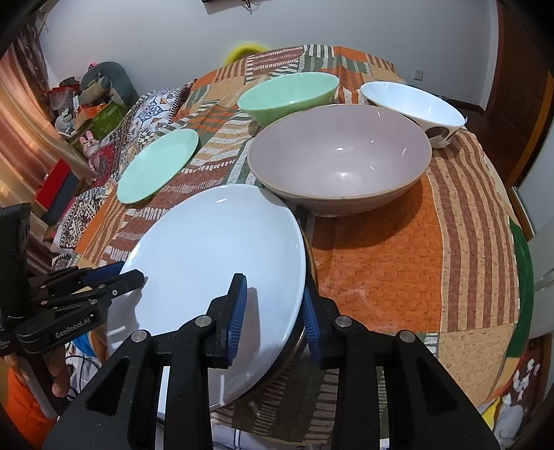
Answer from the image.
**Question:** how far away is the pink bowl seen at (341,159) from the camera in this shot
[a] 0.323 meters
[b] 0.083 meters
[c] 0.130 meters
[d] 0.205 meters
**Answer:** [d]

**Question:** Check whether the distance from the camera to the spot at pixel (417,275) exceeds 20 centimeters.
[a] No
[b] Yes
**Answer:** [a]

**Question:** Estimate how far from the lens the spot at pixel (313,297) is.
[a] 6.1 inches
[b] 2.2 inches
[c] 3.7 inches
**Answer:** [c]

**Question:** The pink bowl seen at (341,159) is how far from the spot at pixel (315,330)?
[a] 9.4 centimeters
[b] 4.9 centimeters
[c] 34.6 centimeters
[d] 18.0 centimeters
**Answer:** [d]

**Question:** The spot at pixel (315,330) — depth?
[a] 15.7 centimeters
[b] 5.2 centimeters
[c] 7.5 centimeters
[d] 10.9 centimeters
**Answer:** [c]

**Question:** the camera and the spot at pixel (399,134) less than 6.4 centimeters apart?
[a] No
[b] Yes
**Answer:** [a]

